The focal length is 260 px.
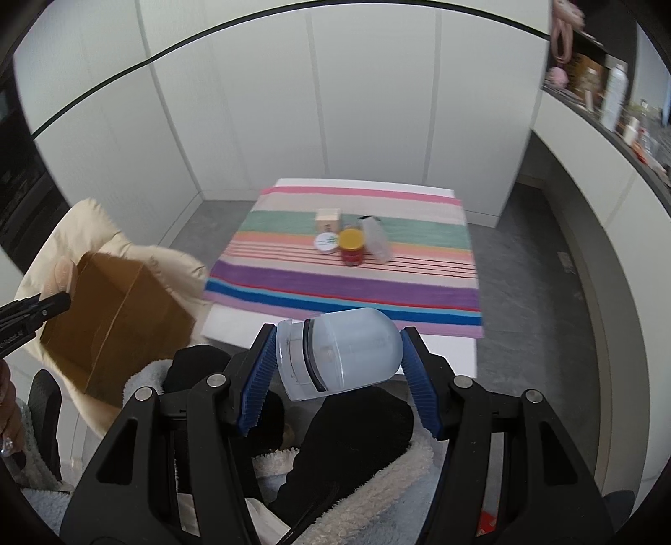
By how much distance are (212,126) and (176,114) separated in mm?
268

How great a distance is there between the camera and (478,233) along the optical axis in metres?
1.177

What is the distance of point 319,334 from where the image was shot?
0.110m

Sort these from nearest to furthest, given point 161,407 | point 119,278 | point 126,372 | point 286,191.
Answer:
point 161,407
point 126,372
point 119,278
point 286,191

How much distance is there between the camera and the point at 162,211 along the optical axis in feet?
3.958

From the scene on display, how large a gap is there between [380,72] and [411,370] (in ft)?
3.345

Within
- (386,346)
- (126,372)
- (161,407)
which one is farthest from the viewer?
(126,372)

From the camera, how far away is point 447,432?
0.203ft

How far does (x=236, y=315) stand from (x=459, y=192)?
3.583ft

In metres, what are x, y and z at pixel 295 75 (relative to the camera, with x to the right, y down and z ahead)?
(-0.163, -0.771, 0.823)

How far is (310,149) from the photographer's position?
3.650ft

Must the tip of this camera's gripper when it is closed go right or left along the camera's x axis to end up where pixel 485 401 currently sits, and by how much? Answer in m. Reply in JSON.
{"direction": "right", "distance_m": 0.047}

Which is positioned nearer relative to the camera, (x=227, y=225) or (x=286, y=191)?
(x=286, y=191)

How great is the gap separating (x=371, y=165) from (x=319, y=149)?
251mm

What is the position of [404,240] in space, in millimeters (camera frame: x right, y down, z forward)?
(159, -60, 585)

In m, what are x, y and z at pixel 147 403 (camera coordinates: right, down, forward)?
(-0.060, 0.044, 0.057)

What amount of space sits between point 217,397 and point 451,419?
74mm

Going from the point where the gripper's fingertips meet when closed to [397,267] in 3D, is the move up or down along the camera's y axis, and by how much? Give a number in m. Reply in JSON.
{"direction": "up", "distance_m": 0.035}

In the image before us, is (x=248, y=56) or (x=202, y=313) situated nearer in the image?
(x=202, y=313)

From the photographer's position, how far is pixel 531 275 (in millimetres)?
989

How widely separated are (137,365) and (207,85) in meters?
1.198

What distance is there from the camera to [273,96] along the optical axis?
0.916 m

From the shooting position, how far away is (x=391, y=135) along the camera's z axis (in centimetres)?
96.8

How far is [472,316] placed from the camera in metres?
0.453

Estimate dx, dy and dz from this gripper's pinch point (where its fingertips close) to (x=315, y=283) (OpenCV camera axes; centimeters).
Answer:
(-4.2, -0.2, 40.2)

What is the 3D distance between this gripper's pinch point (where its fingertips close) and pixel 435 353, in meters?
0.360
